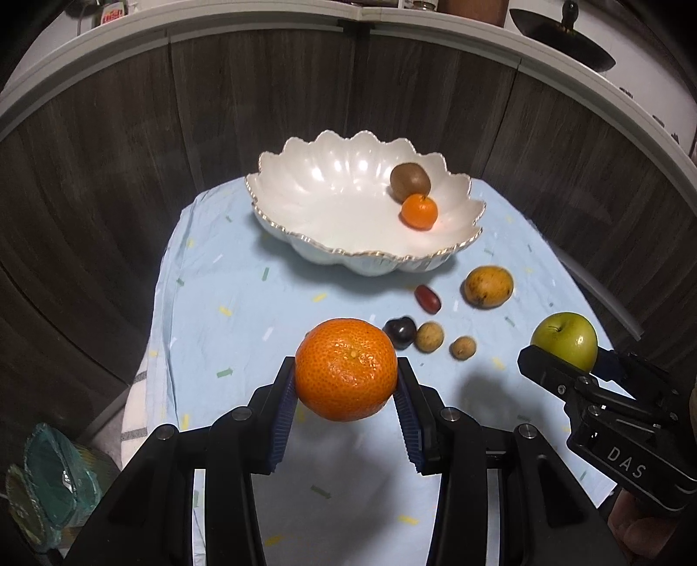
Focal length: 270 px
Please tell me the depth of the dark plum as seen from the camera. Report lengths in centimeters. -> 22.5 centimetres
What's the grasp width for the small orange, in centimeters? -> 4.8 centimetres
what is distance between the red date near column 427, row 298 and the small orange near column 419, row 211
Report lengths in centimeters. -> 11.9 centimetres
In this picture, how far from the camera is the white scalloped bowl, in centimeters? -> 34.8 centimetres
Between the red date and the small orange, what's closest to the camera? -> the red date
